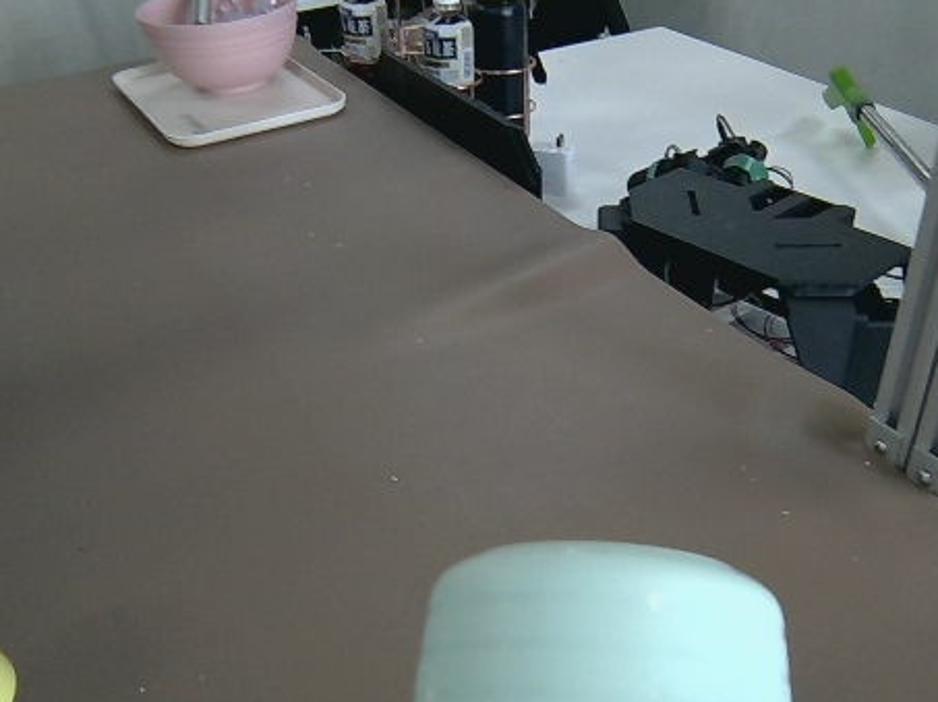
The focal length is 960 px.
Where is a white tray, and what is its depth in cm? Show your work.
Pixel: (181, 112)
Endpoints: (136, 105), (345, 101)
Size in the image = √((345 - 136)² + (105 - 101)²) = 209 px
Actual size ≈ 26.3 cm
Distance from the camera = focal length × actual size / size in the image = 960 × 26.3 / 209 = 120.8 cm
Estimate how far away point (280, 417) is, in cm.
66.5
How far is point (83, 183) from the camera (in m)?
1.006
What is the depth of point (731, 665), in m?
0.134
